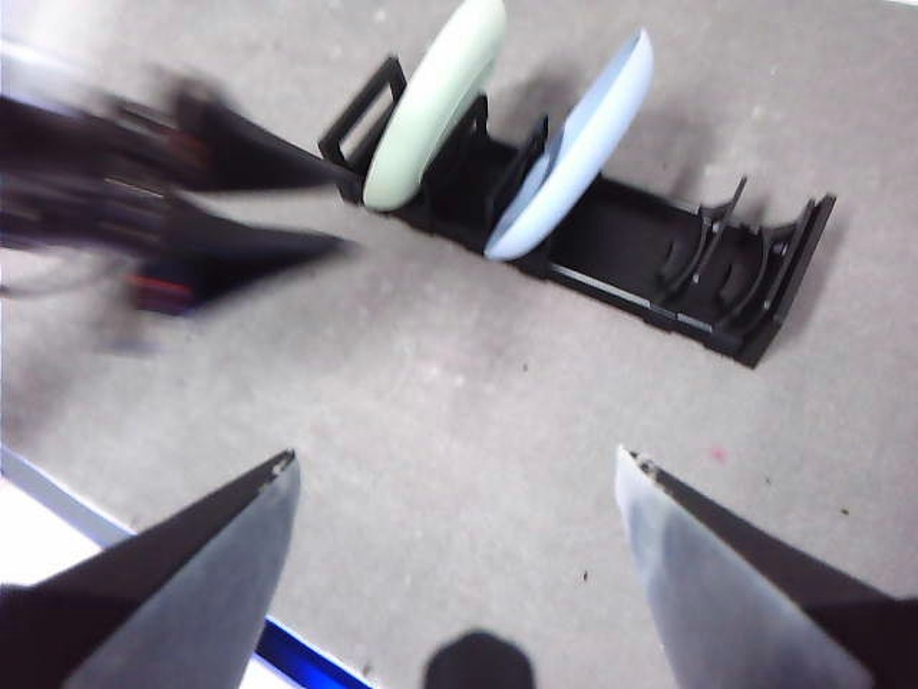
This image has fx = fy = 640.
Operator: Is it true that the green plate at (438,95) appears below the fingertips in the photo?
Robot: no
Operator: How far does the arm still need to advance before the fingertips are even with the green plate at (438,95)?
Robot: 36.0 cm
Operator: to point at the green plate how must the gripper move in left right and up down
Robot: 2.1 cm to the left, 6.9 cm up
